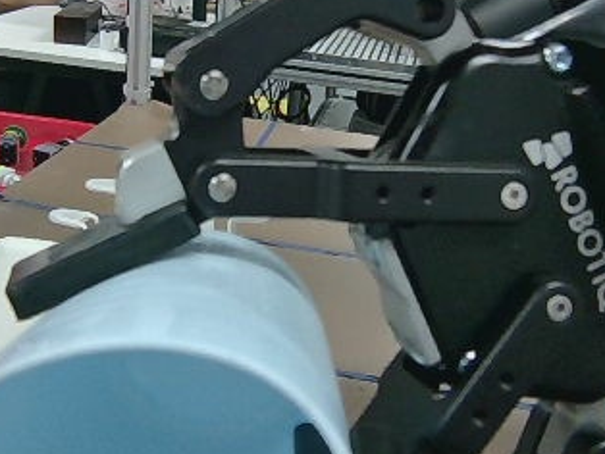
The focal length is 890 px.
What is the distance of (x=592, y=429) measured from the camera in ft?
0.66

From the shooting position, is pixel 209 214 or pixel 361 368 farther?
pixel 361 368

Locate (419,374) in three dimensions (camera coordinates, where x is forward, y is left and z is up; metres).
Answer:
(0.194, -0.025, -0.031)

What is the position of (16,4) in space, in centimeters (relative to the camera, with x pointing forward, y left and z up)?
(259.9, 84.9, 66.0)

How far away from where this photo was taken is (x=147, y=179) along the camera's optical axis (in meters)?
0.17

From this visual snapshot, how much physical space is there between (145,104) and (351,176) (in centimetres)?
127.3

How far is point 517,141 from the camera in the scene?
180mm

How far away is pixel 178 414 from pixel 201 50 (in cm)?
7.8

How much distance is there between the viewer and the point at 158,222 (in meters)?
0.17

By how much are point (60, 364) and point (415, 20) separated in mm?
99

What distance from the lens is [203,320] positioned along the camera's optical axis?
14.2 cm

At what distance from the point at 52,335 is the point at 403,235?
7.2 centimetres

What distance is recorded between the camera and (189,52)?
0.16 metres

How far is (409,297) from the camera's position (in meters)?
0.18

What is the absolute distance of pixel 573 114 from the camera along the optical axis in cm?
18.0

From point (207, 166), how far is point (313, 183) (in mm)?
21

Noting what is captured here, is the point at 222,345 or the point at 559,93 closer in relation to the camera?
the point at 222,345

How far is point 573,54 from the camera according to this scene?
0.18m

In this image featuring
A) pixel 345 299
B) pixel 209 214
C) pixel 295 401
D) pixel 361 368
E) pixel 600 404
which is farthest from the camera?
pixel 345 299

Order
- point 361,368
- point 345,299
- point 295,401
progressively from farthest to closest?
point 345,299, point 361,368, point 295,401

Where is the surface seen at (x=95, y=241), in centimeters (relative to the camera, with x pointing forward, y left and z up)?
(16.7, 3.9, -0.3)

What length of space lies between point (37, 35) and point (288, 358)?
88.00 inches

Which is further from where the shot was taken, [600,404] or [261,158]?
[600,404]
